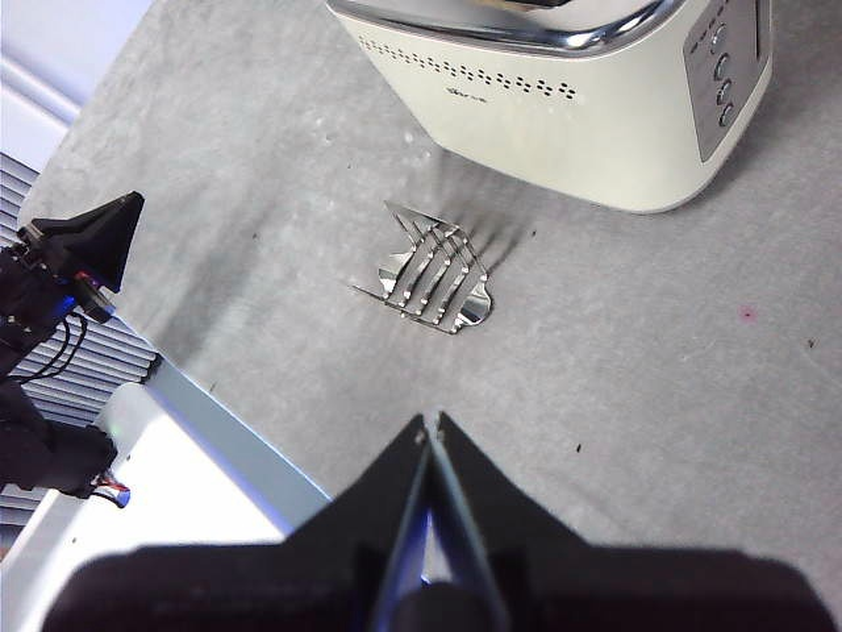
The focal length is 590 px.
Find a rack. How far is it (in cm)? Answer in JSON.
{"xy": [433, 270], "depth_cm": 48.4}
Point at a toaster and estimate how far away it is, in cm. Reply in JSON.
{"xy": [579, 92], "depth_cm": 30.3}
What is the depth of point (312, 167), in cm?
59.9
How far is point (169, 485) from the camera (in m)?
0.548
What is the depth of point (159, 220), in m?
0.688
